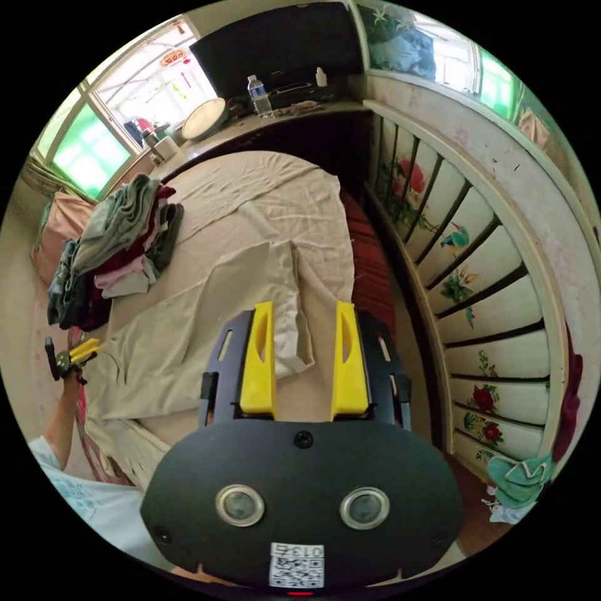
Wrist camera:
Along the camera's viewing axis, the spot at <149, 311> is 36 centimeters out.
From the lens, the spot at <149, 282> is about 37 centimeters away.
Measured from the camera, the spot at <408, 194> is 57 centimeters away.
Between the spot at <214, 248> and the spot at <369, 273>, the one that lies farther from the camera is the spot at <214, 248>.
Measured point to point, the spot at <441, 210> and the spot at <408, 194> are 21 centimeters apart.
